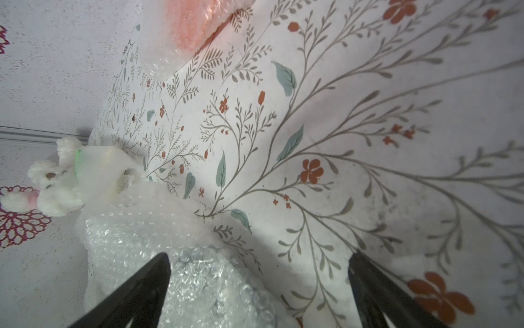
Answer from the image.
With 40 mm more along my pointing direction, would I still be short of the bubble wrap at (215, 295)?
No.
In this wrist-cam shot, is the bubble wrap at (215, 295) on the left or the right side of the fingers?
For the bubble wrap at (215, 295), it's left.
